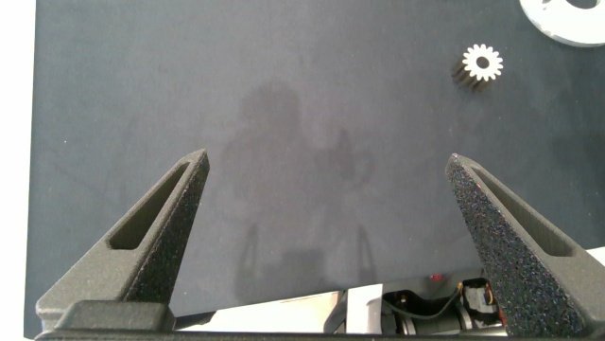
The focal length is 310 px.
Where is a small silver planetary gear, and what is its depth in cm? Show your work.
Position in the image: (477, 67)
Endpoints: (463, 54), (493, 80)
Apparent size = sqrt((493 - 463)^2 + (80 - 54)^2) = 40 px
Physical size: about 4.1 cm
Distance = focal length * physical size / apparent size = 310 * 4.1 / 40 = 31.8 cm
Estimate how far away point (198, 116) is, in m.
0.325
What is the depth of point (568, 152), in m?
0.327
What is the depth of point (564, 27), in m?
0.351
